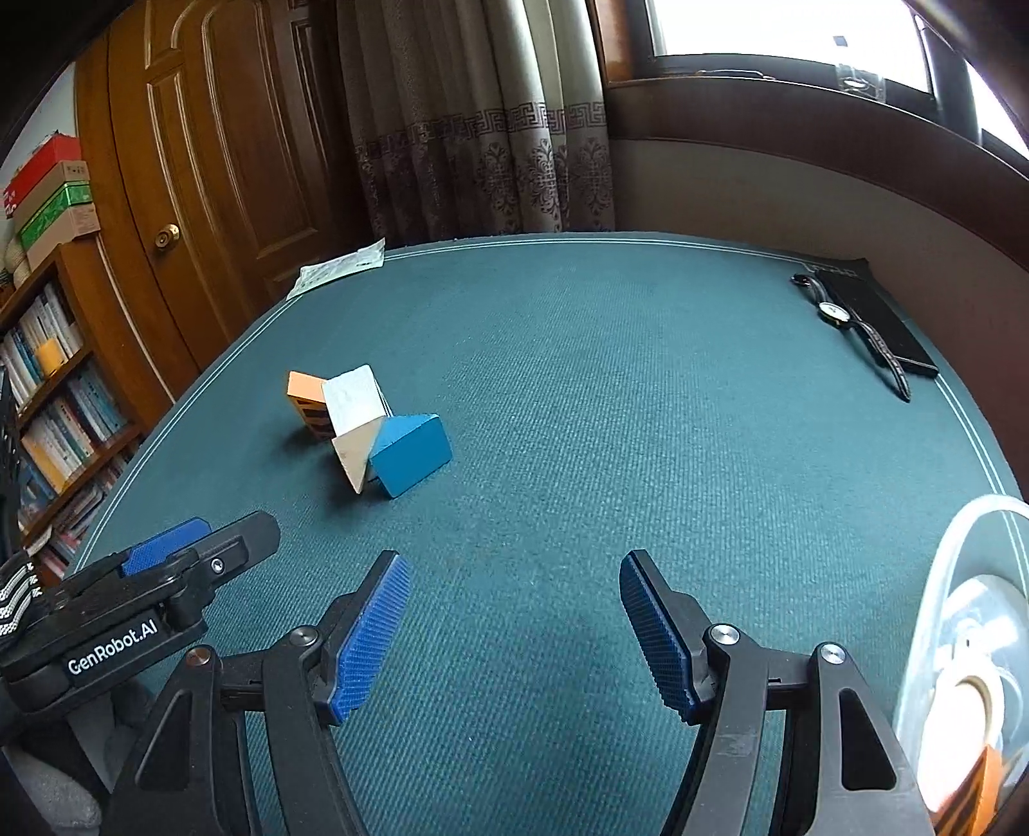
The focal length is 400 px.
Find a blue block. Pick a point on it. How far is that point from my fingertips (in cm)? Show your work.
Where the fingertips would meet: pixel (520, 561), depth ≈ 12.9 cm
Blue block: pixel (412, 445), depth ≈ 18.0 cm
Ahead = object depth − fingertip depth = 18.0 − 12.9 = 5.1 cm
Right of the fingertips ≈ -4.9 cm
Down from the fingertips ≈ -4.0 cm
Distance = √(ahead² + right² + down²) = √(5.1² + (-4.9)² + (-4.0)²) = 8.1 cm
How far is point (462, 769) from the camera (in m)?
0.102
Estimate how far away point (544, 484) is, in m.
0.182
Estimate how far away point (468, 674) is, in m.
0.127
